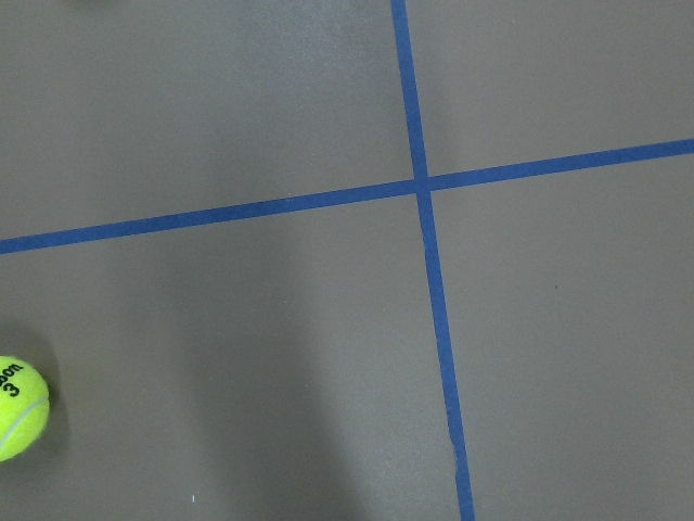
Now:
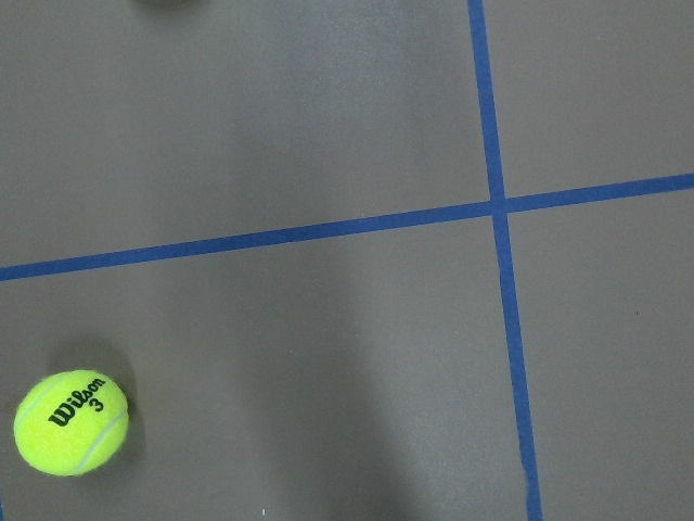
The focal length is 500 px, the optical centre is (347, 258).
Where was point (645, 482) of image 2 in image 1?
[569, 451]
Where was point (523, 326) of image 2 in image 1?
[448, 301]
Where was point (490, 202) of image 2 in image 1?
[414, 180]
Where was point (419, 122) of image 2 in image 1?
[343, 102]
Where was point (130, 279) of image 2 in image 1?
[52, 263]
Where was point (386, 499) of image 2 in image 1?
[318, 480]
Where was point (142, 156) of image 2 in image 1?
[64, 137]
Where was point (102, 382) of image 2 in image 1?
[19, 368]
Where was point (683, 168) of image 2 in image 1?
[595, 147]
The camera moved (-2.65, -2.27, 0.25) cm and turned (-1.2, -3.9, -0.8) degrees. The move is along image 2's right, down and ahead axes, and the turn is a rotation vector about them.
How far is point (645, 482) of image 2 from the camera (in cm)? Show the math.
In image 1: (569, 451)
Lens distortion: small
Without the rotation = (569, 451) rotated by (1.2, 3.9, 0.8) degrees = (606, 449)
Shift in x = 606 − 645 = -39 px
Pixels from centre = 606 − 347 = 259 px
Depth = (focal length × move right − pixels from centre × move ahead) / shift = (500 × (-2.65) − 259 × 0.25) / (-39) = (-1325 − 64.75) / (-39) = -1389.75 / (-39) = 35.6 cm
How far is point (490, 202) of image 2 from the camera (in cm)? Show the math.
In image 1: (414, 180)
Lens distortion: small
Without the rotation = (414, 180) rotated by (1.2, 3.9, 0.8) degrees = (450, 169)
Shift in x = 450 − 490 = -40 px
Pixels from centre = 450 − 347 = 103 px
Depth = (focal length × move right − pixels from centre × move ahead) / shift = (500 × (-2.65) − 103 × 0.25) / (-40) = (-1325 − 25.75) / (-40) = -1350.75 / (-40) = 33.8 cm
